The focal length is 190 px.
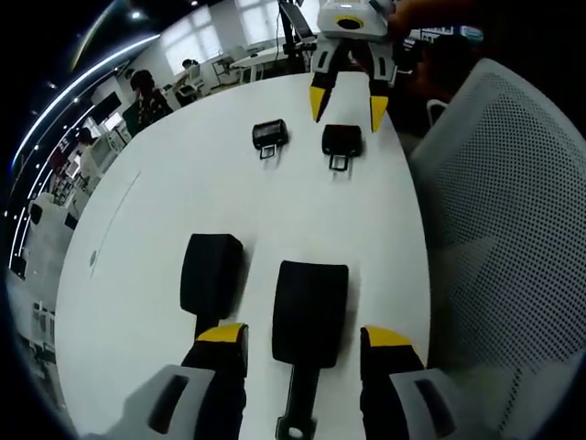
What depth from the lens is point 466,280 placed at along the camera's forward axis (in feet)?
0.40

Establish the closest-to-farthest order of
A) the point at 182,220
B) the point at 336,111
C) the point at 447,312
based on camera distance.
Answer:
the point at 447,312
the point at 182,220
the point at 336,111

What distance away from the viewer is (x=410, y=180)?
0.19m

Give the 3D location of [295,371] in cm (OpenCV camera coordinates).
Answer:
(-0.5, 9.5, 11.0)

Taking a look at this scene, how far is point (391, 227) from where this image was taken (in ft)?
0.55

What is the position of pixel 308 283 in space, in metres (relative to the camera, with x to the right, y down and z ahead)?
(0.004, 0.033, 0.126)

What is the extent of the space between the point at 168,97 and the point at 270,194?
3.58 meters

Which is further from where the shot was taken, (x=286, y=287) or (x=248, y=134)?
(x=248, y=134)

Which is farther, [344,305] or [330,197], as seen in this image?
[330,197]

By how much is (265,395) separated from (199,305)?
0.304ft

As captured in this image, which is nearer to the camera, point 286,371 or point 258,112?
point 286,371

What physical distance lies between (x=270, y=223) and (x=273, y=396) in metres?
0.16

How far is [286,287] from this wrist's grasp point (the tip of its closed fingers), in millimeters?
29

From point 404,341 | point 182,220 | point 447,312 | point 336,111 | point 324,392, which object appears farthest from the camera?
point 336,111

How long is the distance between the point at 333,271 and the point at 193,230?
0.17m

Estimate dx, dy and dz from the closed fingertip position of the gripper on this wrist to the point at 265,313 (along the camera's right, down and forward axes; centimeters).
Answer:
(-3.4, 0.8, 3.4)

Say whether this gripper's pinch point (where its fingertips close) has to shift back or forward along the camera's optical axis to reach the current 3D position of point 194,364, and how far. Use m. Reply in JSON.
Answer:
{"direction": "back", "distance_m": 0.055}

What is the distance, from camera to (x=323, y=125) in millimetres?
268

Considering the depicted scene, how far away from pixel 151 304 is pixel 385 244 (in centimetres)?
26.5

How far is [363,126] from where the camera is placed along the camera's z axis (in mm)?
254

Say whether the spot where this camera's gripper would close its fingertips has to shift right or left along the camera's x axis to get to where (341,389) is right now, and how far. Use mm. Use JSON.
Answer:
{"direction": "right", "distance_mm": 26}

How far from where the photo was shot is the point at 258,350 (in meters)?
0.14

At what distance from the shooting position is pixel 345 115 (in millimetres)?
277

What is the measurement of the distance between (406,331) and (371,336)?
6.4cm

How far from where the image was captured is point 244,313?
15.2 centimetres

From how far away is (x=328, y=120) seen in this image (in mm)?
274

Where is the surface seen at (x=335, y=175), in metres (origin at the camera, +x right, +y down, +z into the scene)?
(0.038, -0.066, 0.210)
